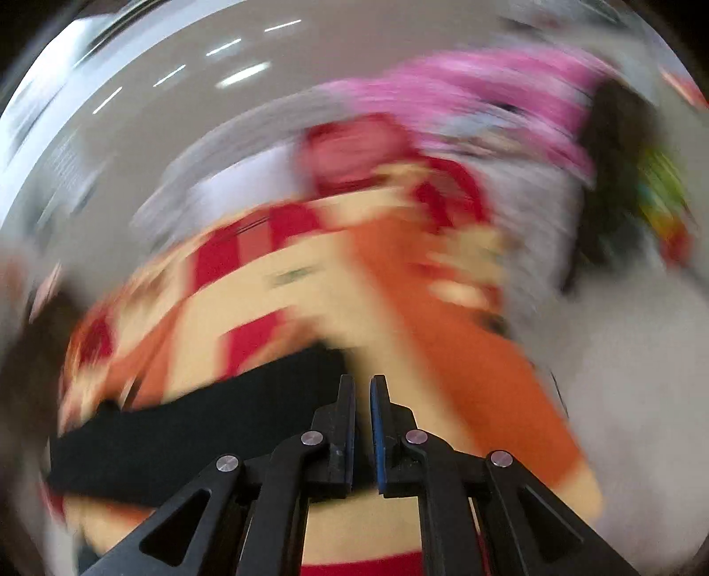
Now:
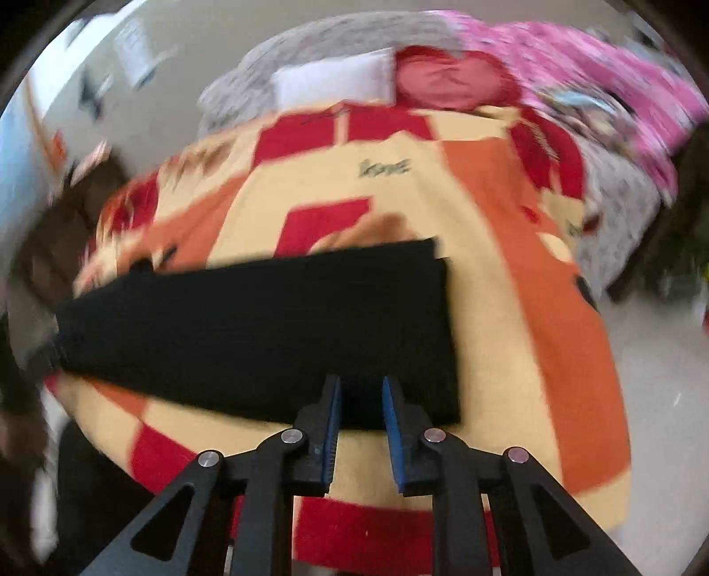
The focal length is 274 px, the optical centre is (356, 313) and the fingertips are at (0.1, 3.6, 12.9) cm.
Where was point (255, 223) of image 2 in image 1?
[196, 351]
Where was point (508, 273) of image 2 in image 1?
[407, 341]
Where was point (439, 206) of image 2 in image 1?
[340, 299]
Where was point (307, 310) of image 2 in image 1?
[244, 423]
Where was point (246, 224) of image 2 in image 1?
[189, 354]
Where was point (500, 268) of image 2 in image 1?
[398, 339]
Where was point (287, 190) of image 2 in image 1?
[217, 314]
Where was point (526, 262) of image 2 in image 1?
[423, 326]
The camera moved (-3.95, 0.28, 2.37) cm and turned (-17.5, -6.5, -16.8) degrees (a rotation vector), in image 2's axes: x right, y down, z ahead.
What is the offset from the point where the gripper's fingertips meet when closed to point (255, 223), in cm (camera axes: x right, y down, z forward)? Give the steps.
Same point in image 1: (196, 351)
Lens distortion: too large to triangulate
Depth ≈ 26.1 cm
Right of the camera ≈ -10.5 cm
Down from the camera ≈ -9.4 cm
Offset = (right, down, depth) − fingertips = (-10.5, -9.4, 26.1) − (0.1, 3.6, 12.9) = (-10.6, -13.0, 13.2) cm
Between the fingers? no
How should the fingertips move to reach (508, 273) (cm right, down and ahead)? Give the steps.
Same point in image 1: (407, 341)
Lens distortion: too large to triangulate
Depth ≈ 14.9 cm
Right of the camera ≈ 9.4 cm
Down from the camera ≈ -2.5 cm
Offset = (right, down, depth) − fingertips = (9.4, -2.5, 14.9) − (0.1, 3.6, 12.9) = (9.3, -6.1, 2.0) cm
Between the fingers? no
